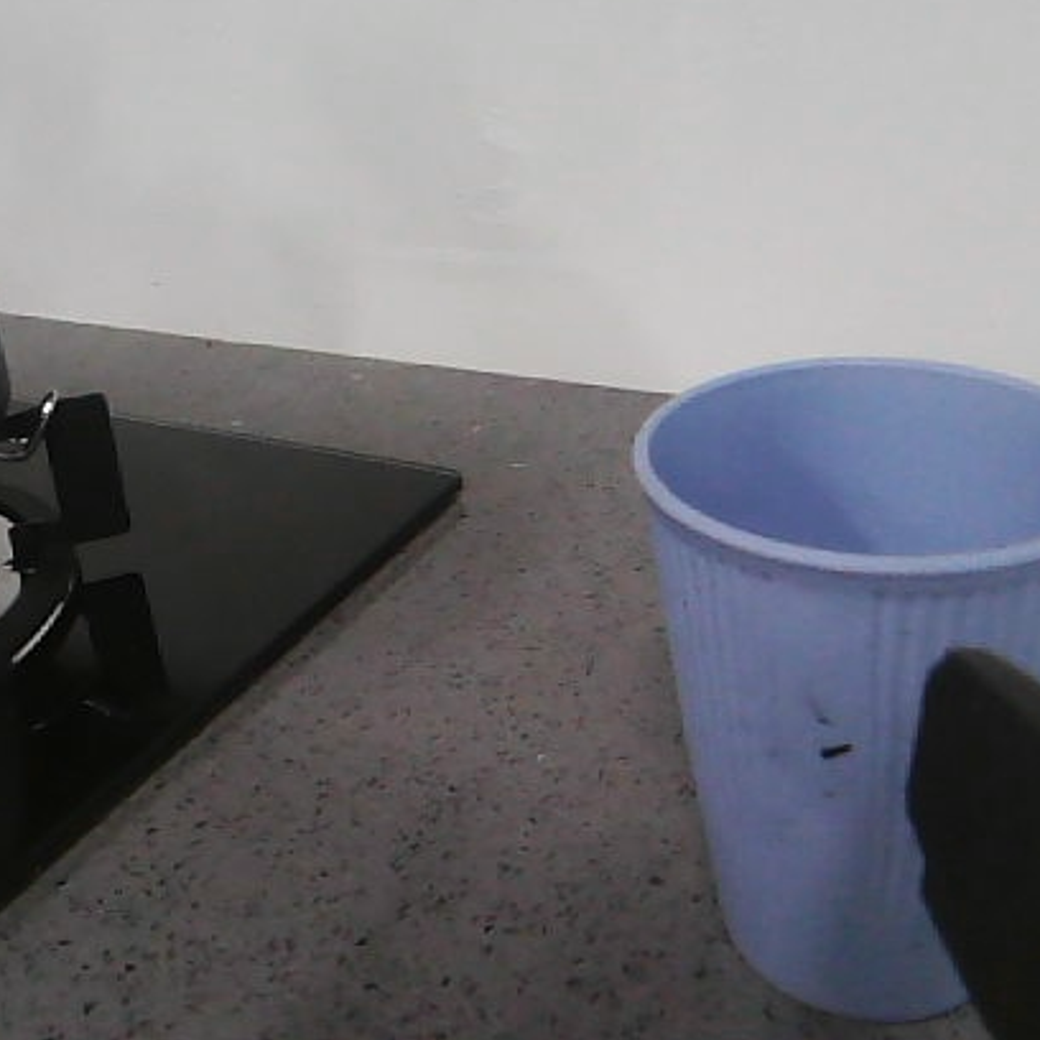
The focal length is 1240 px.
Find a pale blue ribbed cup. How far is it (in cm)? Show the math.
Position in the image: (865, 518)
Opposite edges: (745, 956), (917, 362)
Span in the image = sqrt((917 - 745)**2 + (956 - 362)**2) = 618 px
Physical span ~ 12.2 cm
Depth = focal length * physical span / span in the image = 1240 * 12.2 / 618 = 24.5 cm
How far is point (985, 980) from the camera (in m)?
0.107
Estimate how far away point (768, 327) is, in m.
0.487
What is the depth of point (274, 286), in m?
0.585
